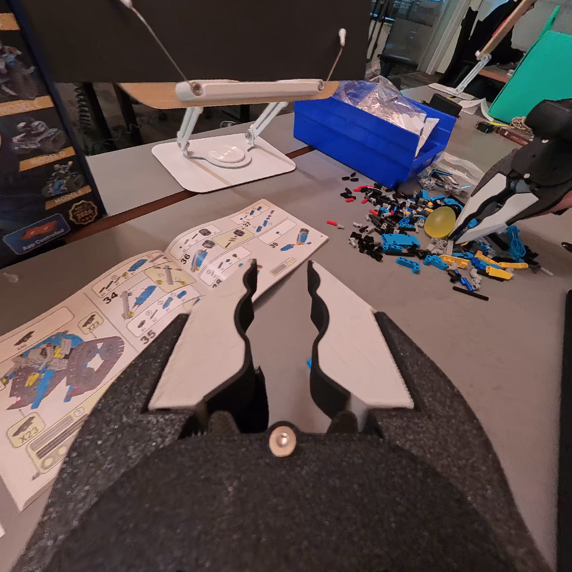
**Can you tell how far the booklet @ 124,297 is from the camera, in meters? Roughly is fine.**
It's roughly 0.23 meters from the lens.

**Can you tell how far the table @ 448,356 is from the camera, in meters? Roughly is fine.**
It's roughly 0.26 meters from the lens.

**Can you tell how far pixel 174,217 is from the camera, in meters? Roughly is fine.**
It's roughly 0.33 meters from the lens.

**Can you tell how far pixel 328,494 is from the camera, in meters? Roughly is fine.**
It's roughly 0.04 meters from the lens.

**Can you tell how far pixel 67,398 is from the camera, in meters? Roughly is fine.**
It's roughly 0.18 meters from the lens.

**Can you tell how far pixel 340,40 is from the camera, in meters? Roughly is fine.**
It's roughly 0.35 meters from the lens.

